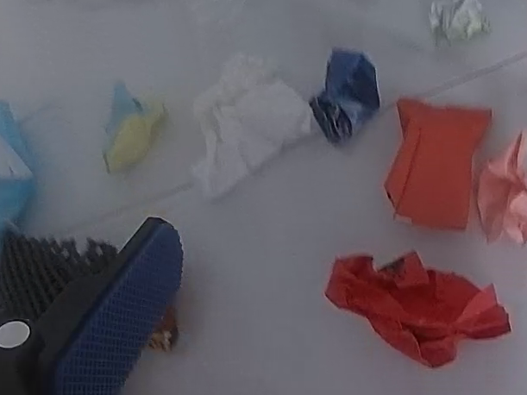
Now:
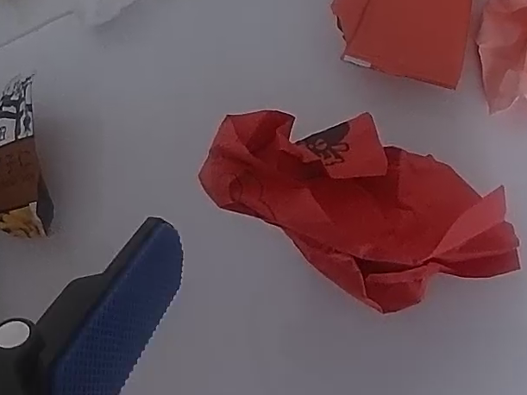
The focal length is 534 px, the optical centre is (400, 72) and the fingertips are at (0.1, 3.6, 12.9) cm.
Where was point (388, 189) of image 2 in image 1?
[430, 291]
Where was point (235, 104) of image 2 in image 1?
[334, 252]
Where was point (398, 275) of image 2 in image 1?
[440, 342]
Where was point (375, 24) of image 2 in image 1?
[412, 195]
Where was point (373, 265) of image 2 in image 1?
[425, 332]
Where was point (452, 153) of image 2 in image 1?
[465, 270]
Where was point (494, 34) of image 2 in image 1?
[487, 194]
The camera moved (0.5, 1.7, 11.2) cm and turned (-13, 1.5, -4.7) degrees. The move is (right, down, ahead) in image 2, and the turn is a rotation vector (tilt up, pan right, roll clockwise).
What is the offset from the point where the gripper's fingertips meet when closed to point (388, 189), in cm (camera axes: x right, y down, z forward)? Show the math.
Match in image 1: (430, 291)
Lens distortion: too large to triangulate
Depth by eye: about 12.7 cm
Right of the camera = (x - centre x) * depth / focal length = (388 - 400) * 12.7 / 534 = -0.3 cm
Down from the camera = (y - centre y) * depth / focal length = (189 - 72) * 12.7 / 534 = 2.8 cm
From the fingertips = (right, down, depth) - fingertips = (-0.3, 2.8, 12.7) - (0.1, 3.6, 12.9) = (-0.4, -0.8, -0.2) cm
Between the fingers? yes
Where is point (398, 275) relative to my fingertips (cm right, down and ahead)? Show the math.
Match in image 1: (440, 342)
Lens distortion: too large to triangulate
Depth by eye: about 14.4 cm
Right of the camera: about -0.1 cm
Down from the camera: about 5.8 cm
From the fingertips = (right, down, depth) - fingertips = (-0.1, 5.8, 14.4) - (0.1, 3.6, 12.9) = (-0.2, 2.2, 1.5) cm
Between the fingers? no
